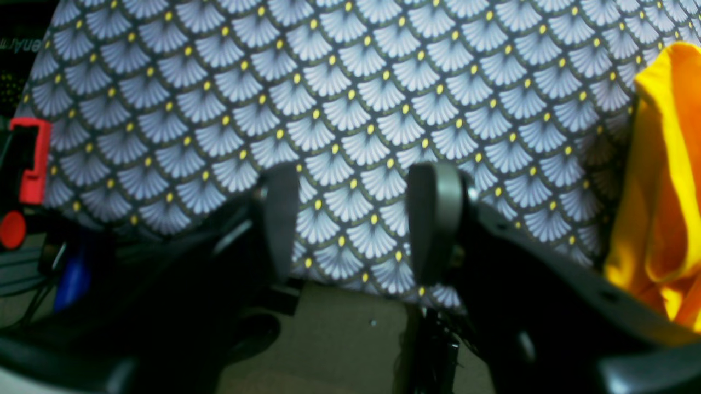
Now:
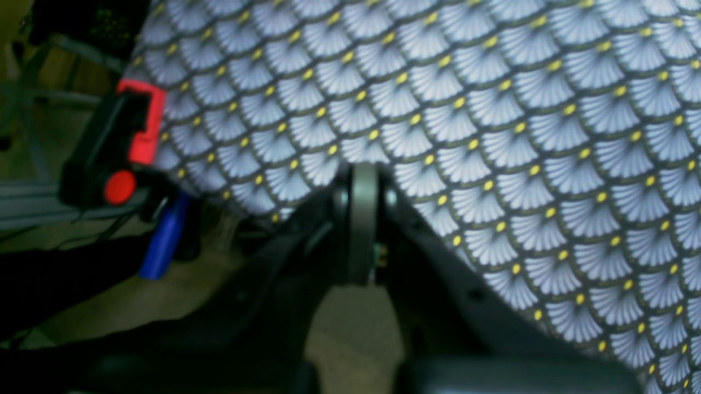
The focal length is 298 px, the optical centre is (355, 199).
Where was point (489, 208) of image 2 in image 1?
[395, 183]
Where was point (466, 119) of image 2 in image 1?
[359, 108]
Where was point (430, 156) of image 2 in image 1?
[335, 146]
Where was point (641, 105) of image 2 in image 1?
[491, 79]
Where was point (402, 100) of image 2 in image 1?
[300, 99]
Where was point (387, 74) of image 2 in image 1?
[282, 77]
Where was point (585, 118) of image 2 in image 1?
[452, 95]
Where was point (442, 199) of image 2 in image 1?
[353, 183]
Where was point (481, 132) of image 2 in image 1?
[374, 118]
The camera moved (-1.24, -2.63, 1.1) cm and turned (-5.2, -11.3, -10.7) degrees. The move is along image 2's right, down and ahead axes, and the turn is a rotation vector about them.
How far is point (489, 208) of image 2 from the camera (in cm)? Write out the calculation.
Match in image 1: (395, 183)
Lens distortion: small
Without the rotation = (395, 183) rotated by (5.2, 11.3, 10.7) degrees = (463, 168)
Parallax in y = 168 - 208 = -40 px
Pixels from centre = 168 - 199 = -31 px
Depth = (focal length * move down - pixels from centre * move ahead) / parallax = (298 * (-2.63) - (-31) * 1.1) / (-40) = (-783.74 - (-34.1)) / (-40) = -749.64 / (-40) = 18.7 cm
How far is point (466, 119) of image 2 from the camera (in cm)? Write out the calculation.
Match in image 1: (359, 108)
Lens distortion: small
Without the rotation = (359, 108) rotated by (5.2, 11.3, 10.7) degrees = (440, 83)
Parallax in y = 83 - 119 = -36 px
Pixels from centre = 83 - 199 = -116 px
Depth = (focal length * move down - pixels from centre * move ahead) / parallax = (298 * (-2.63) - (-116) * 1.1) / (-36) = (-783.74 - (-127.6)) / (-36) = -656.14 / (-36) = 18.2 cm
